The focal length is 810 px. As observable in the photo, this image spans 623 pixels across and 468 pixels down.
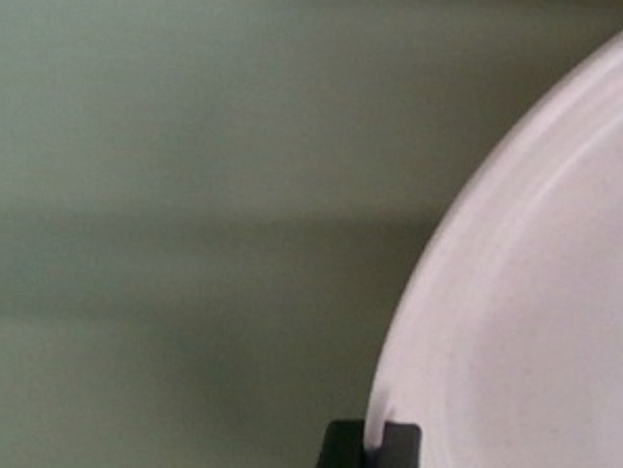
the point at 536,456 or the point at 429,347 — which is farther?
the point at 536,456

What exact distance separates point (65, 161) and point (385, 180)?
0.293ft

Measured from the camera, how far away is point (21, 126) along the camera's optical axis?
231 mm

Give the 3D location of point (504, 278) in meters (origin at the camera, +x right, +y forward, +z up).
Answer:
(0.039, 0.162, -0.009)

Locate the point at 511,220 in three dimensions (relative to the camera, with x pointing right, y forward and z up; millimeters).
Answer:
(39, 154, 3)

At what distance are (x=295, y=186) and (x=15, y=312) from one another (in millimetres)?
92

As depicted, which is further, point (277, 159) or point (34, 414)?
point (34, 414)

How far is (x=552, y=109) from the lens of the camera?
0.138m

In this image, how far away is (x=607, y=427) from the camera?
184mm

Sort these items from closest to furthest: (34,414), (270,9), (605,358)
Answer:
(605,358) < (270,9) < (34,414)

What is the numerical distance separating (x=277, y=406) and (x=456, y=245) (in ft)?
0.451

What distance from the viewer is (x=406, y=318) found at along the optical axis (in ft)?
0.487

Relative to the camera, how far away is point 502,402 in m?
0.175

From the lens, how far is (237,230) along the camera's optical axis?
0.796 feet

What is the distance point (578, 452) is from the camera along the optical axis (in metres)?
0.185

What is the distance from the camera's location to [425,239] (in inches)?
9.63

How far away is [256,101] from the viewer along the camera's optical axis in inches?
8.92

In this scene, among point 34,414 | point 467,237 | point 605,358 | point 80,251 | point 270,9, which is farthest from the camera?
point 34,414

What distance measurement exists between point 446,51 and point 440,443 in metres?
0.107

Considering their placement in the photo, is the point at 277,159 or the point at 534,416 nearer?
the point at 534,416

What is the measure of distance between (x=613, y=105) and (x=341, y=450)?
81mm

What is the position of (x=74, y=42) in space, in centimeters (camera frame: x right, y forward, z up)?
(-6.2, 22.1, 5.1)

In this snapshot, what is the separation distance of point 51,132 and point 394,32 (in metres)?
0.098
